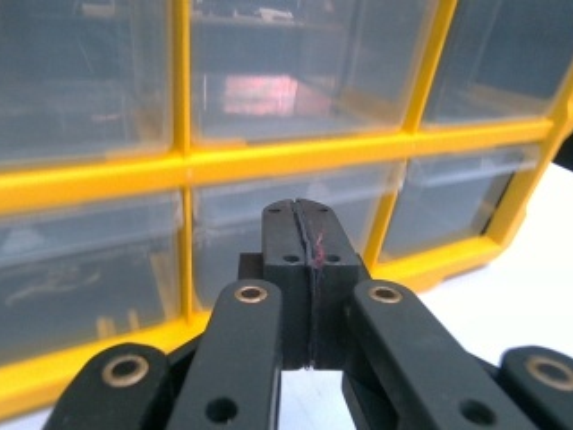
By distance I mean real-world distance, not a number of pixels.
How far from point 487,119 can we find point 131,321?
8.98 inches

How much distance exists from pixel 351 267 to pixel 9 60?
117 mm

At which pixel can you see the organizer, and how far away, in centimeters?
(181,169), 15.2 centimeters

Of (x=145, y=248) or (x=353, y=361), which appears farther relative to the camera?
(x=145, y=248)

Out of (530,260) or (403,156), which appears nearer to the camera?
(403,156)

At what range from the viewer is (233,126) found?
160 millimetres

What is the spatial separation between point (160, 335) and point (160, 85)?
0.13m

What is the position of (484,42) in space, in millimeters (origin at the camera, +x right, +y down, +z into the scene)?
(98, -86, 200)

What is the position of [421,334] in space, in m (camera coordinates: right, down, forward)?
(0.022, 0.019, 0.065)

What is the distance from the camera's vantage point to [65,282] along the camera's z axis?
0.518 feet

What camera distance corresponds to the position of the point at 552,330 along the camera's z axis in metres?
0.28

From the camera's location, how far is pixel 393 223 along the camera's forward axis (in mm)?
254

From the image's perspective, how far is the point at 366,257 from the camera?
0.26m

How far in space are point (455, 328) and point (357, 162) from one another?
14.5cm

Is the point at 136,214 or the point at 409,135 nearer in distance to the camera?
the point at 136,214

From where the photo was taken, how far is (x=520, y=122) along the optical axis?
25.3 cm

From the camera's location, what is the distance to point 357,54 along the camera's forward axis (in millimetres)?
171

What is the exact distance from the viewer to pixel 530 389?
2.21 inches
